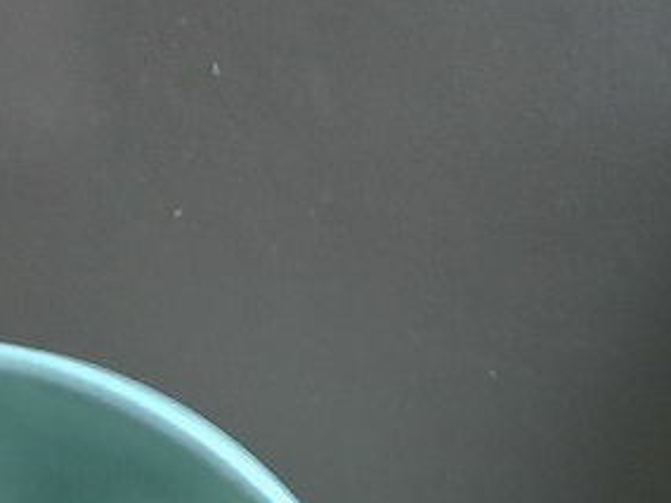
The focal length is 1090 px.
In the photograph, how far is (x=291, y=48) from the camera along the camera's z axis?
0.605ft

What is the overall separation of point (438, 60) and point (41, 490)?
0.099 metres

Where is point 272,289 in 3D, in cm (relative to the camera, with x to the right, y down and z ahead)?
(-1.1, 0.6, 18.7)

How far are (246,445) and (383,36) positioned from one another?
0.241ft

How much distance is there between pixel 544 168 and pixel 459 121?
16 millimetres

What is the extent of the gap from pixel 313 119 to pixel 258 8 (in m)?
0.021

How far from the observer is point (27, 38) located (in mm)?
186

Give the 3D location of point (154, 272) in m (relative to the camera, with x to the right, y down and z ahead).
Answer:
(-0.031, 0.004, 0.188)

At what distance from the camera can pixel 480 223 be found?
0.185 meters

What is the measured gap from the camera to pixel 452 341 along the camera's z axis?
0.186 meters

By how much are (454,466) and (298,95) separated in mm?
68

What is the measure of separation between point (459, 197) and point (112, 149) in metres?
0.060

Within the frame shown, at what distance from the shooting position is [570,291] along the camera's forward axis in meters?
0.185

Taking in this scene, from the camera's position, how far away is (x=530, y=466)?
0.187 meters

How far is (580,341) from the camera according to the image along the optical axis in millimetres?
186

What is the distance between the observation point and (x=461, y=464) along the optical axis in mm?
187

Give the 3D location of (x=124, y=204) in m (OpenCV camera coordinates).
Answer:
(-0.037, -0.008, 0.187)

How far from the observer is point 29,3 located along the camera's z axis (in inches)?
7.31
